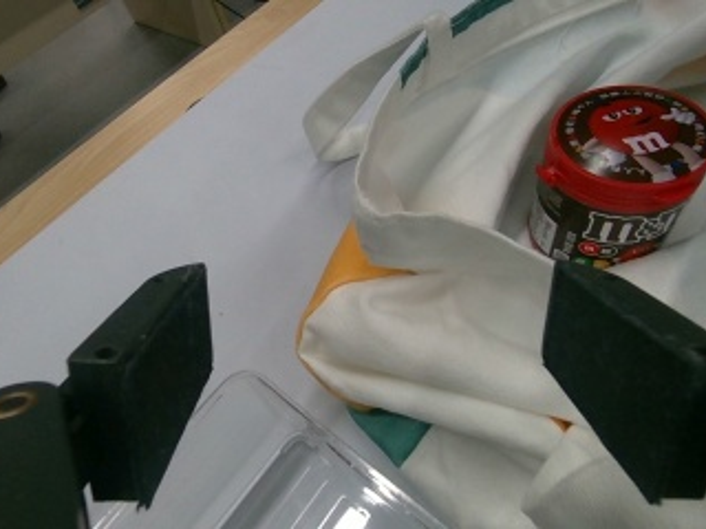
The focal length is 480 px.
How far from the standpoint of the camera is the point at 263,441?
233 mm

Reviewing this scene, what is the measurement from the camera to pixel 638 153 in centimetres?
20.0

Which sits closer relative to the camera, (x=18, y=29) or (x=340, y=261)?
(x=340, y=261)

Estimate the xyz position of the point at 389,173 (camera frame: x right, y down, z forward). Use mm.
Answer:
(19, -50, 264)

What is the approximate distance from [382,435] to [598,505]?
0.09m

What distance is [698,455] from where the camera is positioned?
70 millimetres

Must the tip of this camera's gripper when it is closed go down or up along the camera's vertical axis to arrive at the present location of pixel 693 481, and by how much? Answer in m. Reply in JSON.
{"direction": "down", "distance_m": 0.024}

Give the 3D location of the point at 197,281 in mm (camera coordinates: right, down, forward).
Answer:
(-30, 3, 92)

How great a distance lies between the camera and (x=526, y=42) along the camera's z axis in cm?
29.0

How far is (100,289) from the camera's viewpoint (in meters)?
0.31

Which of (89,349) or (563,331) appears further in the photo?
(563,331)

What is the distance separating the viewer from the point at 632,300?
83 mm

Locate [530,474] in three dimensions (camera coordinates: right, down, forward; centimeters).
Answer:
(6.8, 8.1, 18.7)

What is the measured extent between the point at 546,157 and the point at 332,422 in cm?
16.0

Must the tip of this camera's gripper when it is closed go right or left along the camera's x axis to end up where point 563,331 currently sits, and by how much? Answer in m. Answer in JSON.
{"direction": "right", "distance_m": 0.037}

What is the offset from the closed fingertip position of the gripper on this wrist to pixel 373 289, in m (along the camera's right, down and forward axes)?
(0.004, 0.003, 0.085)

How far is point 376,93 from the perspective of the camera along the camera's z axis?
36.3 centimetres

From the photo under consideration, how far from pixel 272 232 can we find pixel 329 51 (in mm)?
196

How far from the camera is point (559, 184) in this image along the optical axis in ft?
0.71

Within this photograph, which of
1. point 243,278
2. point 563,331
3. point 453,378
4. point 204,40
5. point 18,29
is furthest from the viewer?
point 204,40

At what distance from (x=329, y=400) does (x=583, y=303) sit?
17.1 cm

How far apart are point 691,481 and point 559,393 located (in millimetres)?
115

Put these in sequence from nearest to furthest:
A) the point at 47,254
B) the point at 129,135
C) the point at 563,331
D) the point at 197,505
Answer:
the point at 563,331 → the point at 197,505 → the point at 47,254 → the point at 129,135

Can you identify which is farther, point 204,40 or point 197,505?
point 204,40

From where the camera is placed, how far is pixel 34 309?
0.31m

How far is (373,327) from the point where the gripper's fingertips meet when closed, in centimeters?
8.0

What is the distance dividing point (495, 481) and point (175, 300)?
0.527 feet
